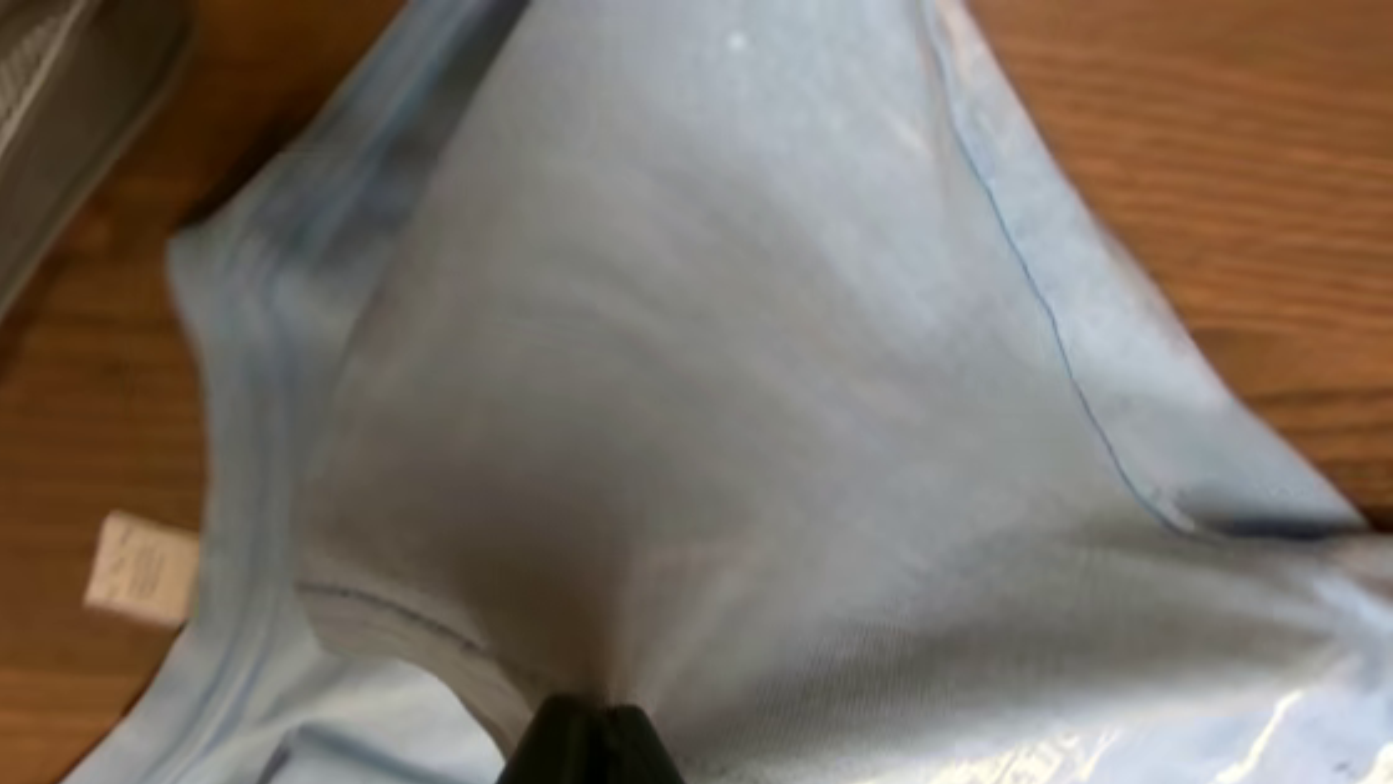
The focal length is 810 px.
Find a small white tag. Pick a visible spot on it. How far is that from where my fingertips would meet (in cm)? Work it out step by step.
Where the fingertips would meet: at (593, 736), depth ≈ 9.5 cm
Small white tag: at (145, 558), depth ≈ 20.1 cm
Forward = object depth - fingertip depth = 20.1 - 9.5 = 10.6 cm
Right of the fingertips ≈ -11.3 cm
Down from the fingertips ≈ -0.7 cm
Total distance = √(forward² + right² + down²) = √(10.6² + (-11.3)² + (-0.7)²) = 15.5 cm
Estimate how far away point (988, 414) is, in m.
0.206
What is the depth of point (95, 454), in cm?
19.0
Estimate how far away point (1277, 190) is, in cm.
19.0
